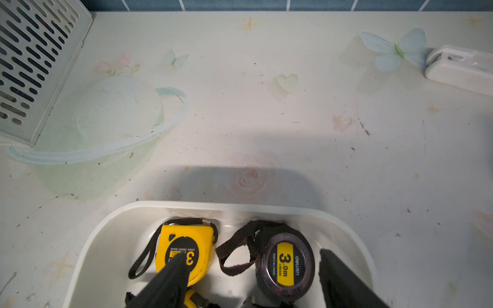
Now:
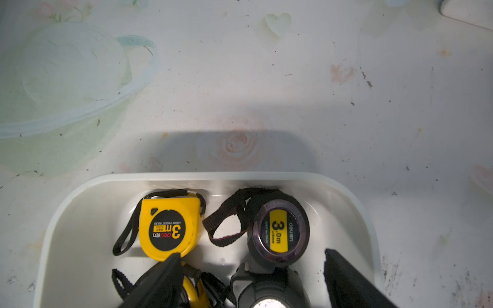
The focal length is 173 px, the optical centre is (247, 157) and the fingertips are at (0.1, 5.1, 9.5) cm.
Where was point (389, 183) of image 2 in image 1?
[391, 224]
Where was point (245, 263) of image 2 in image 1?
[252, 296]
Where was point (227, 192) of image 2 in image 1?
[238, 223]
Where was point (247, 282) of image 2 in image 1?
out of view
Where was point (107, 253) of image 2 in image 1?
[123, 275]
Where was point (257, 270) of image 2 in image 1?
[264, 303]
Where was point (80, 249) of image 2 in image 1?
[104, 268]
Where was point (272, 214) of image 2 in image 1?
[279, 246]
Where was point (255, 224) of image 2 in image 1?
[263, 256]
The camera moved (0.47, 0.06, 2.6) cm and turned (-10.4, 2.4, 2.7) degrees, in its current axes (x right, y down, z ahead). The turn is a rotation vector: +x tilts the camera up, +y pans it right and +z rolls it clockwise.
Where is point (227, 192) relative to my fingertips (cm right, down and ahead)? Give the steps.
Match in image 1: (238, 223)
Lens distortion: small
Corrected for the turn = (238, 223) rotated by (10.4, -2.4, -2.7) degrees = (234, 190)
Shift in x = 234 - 227 = 7 px, too small to triangulate
Depth ≈ 19.0 cm
Right of the camera ≈ -2.1 cm
Down from the camera ≈ 3.5 cm
Offset = (right, down, depth) - fingertips = (-2.1, 3.5, 19.0) - (0.1, 5.1, 9.5) = (-2.2, -1.6, 9.5) cm
Between the fingers? no
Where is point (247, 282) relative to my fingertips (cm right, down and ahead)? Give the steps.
Match in image 1: out of view, so can't triangulate
Depth ≈ 14.6 cm
Right of the camera ≈ 0.1 cm
Down from the camera ≈ 9.8 cm
Offset = (right, down, depth) - fingertips = (0.1, 9.8, 14.6) - (0.1, 5.1, 9.5) = (0.0, 4.7, 5.1) cm
Between the fingers? no
